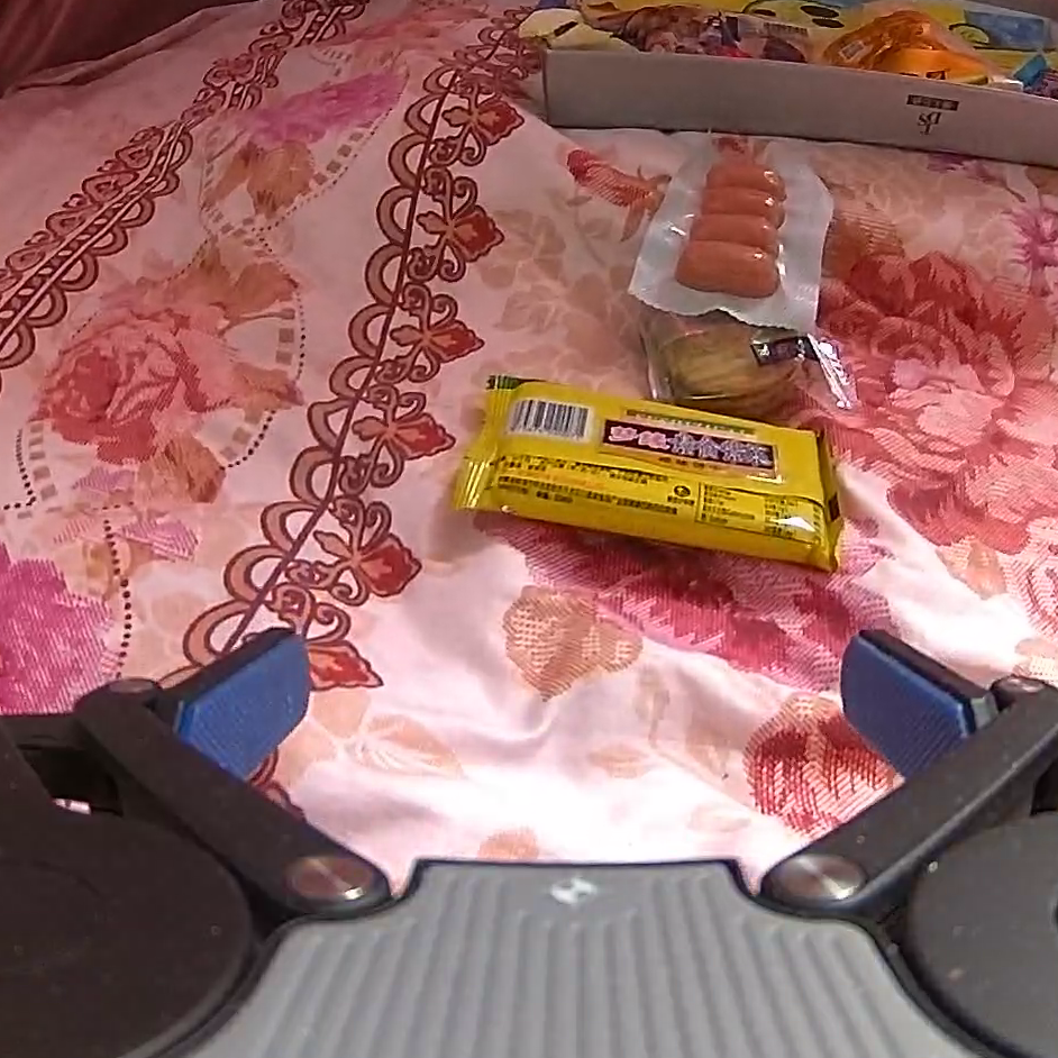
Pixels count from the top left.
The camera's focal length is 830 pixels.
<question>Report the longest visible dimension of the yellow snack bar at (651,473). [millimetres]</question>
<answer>113</answer>
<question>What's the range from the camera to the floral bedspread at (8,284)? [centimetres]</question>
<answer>29.1</answer>
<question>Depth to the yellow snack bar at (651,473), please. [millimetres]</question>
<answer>234</answer>
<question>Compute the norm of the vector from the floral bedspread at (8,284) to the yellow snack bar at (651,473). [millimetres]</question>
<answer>280</answer>
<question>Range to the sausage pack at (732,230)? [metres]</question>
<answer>0.290</answer>
